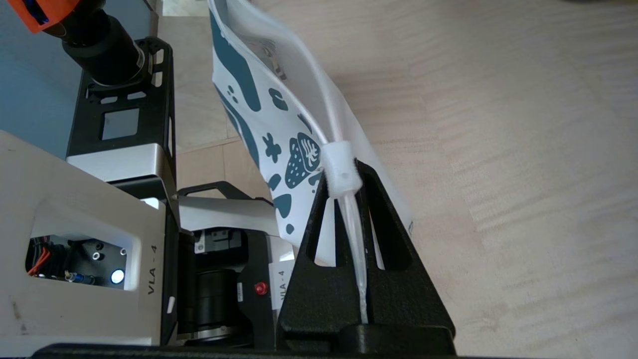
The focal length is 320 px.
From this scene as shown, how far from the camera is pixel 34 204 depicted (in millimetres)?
252

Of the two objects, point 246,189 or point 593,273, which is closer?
point 593,273

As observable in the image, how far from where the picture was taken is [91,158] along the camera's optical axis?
470 mm

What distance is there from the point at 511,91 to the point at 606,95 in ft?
0.230

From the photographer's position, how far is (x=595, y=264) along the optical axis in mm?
197

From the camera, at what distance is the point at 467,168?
23.7 cm

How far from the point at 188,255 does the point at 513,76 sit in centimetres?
50.1

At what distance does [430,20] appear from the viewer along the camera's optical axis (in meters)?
0.305

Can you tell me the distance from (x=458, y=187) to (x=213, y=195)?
753mm

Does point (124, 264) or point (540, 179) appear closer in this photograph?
point (540, 179)

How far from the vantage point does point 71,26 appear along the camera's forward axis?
0.416m

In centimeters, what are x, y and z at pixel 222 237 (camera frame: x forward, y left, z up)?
(82.8, 25.5, -14.7)

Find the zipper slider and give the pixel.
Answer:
[343, 175]

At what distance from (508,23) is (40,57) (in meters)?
1.066

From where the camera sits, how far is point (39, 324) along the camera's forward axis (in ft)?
0.866

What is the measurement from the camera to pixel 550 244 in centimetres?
20.5

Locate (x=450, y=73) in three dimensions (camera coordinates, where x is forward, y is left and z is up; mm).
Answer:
(277, -112, 93)
